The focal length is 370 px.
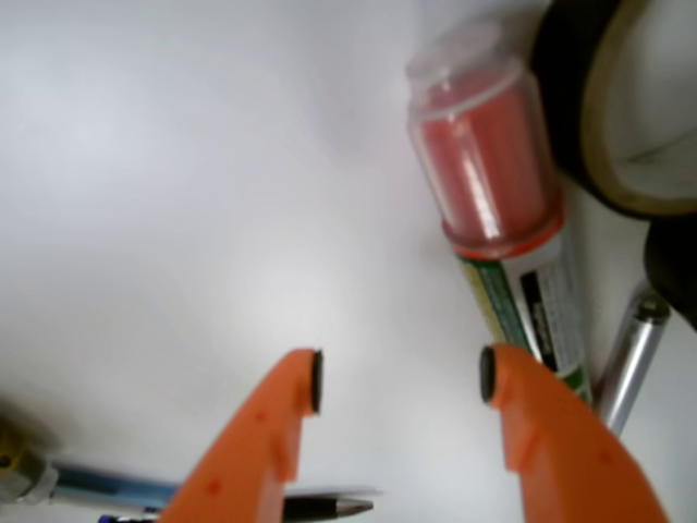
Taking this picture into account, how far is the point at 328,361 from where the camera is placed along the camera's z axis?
11.8 cm

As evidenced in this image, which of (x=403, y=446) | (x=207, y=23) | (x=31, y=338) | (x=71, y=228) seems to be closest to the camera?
(x=207, y=23)

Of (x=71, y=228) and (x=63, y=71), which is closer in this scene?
(x=63, y=71)

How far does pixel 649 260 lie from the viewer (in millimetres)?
92

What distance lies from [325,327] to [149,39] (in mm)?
77

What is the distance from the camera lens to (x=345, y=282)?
9.9cm

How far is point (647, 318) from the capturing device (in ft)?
0.337

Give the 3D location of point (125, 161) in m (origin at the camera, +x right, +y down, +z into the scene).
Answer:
(-0.050, -0.023, 0.079)

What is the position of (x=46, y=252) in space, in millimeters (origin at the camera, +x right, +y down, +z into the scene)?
(-79, -4, 93)

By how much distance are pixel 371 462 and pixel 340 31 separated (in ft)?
0.495

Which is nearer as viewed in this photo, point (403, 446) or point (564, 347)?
point (564, 347)

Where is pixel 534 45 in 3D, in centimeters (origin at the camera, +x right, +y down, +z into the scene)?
(3.1, -4.0, 6.6)

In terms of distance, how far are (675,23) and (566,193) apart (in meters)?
0.035

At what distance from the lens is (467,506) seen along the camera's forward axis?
7.01 inches

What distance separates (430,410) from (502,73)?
0.110 meters

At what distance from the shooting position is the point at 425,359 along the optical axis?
0.383 ft

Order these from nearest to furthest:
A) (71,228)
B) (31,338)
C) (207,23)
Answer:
(207,23), (71,228), (31,338)

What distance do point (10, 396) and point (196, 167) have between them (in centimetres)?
12.0

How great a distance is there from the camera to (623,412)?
12.7cm

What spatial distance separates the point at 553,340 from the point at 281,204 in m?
0.072

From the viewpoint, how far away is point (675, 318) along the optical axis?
107 millimetres

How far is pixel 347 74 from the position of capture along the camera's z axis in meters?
0.069

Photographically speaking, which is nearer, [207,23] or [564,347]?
[207,23]
